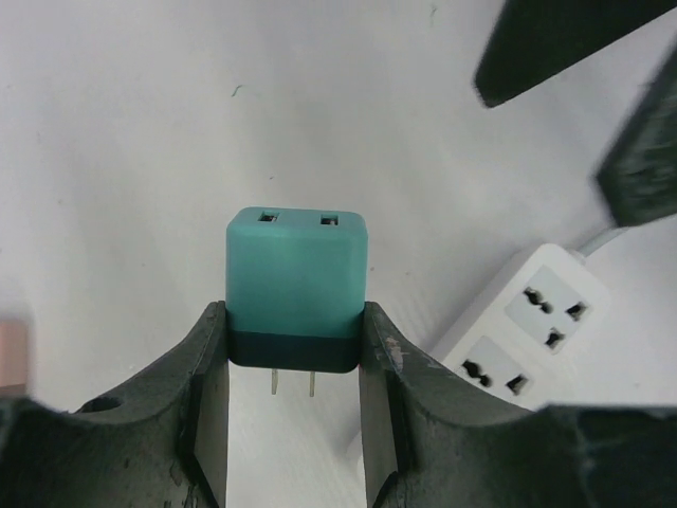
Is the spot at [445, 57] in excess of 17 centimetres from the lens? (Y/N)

Y

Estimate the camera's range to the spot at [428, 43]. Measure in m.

0.295 metres

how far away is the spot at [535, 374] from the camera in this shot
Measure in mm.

233 millimetres

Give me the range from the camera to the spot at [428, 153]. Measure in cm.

28.1 centimetres

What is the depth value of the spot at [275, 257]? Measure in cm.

12.4 centimetres

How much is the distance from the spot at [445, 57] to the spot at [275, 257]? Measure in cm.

22.8 centimetres

